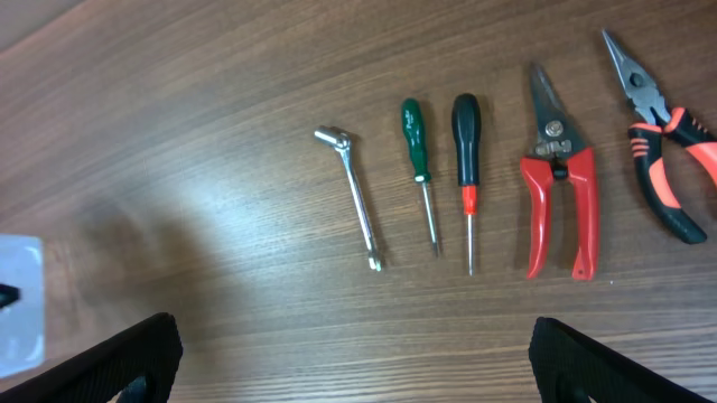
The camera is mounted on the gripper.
If this photo were printed on thin paper and held up to a light, would the pliers at (558, 160) look to the left or right of the green-handled screwdriver at (415, 128) when seen from the front? Right
If the green-handled screwdriver at (415, 128) and the pliers at (558, 160) swapped places, which one would move leftward in the picture, the green-handled screwdriver at (415, 128) or the pliers at (558, 160)? The pliers
